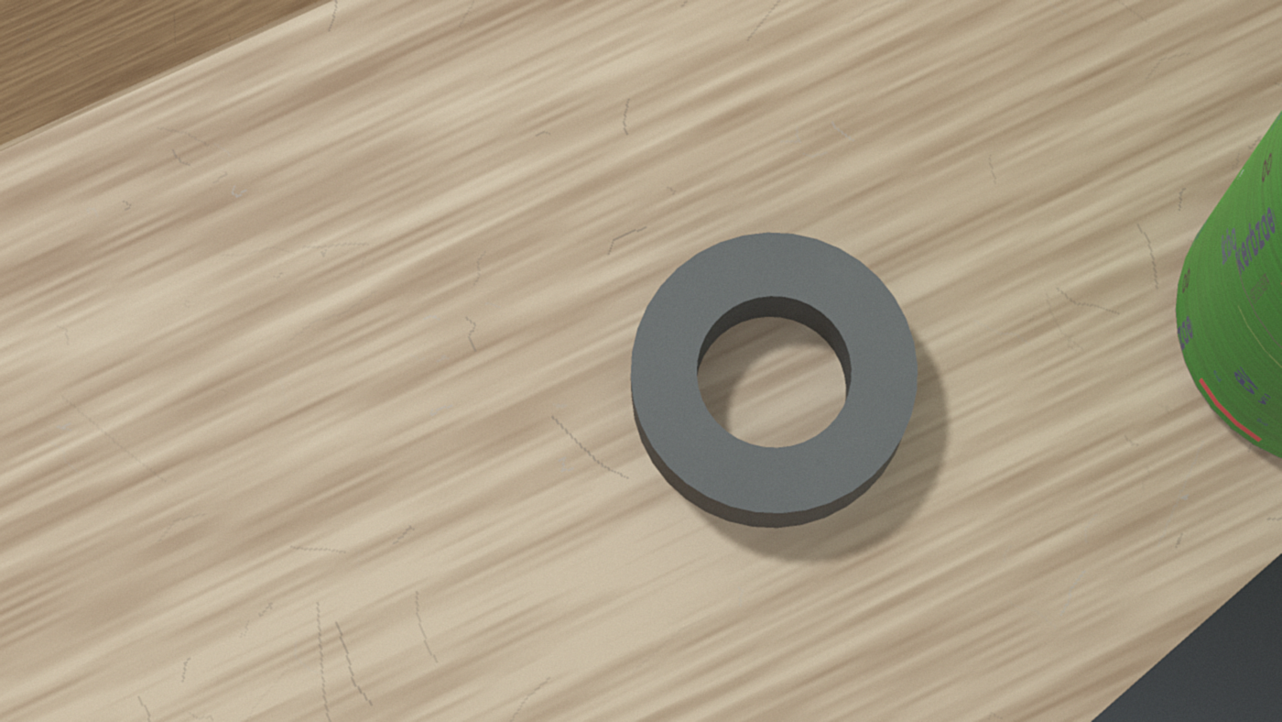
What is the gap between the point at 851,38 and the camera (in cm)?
66.1

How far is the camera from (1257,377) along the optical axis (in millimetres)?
598

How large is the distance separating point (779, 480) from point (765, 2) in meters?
0.111

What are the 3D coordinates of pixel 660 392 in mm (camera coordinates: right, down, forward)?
(4, 7, 625)

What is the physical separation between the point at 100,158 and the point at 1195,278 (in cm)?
23.5

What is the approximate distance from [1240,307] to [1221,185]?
76 millimetres

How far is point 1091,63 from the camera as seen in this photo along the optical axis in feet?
2.163

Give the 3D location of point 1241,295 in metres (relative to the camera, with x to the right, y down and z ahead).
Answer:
(0.115, -0.013, 0.579)

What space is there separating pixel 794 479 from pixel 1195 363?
0.290ft

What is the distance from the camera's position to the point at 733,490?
620 millimetres

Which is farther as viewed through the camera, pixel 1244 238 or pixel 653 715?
pixel 653 715

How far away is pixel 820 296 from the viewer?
0.629 meters

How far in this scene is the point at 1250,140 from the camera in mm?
655

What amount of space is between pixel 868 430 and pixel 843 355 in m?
0.021

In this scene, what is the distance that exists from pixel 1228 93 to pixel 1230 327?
0.267 feet

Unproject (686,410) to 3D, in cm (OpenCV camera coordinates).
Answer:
(0.9, 1.0, 62.4)

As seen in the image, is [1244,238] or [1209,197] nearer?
[1244,238]

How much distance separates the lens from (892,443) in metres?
0.622

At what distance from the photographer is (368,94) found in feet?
2.161

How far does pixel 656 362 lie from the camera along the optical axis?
62.6 centimetres

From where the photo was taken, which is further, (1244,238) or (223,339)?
(223,339)
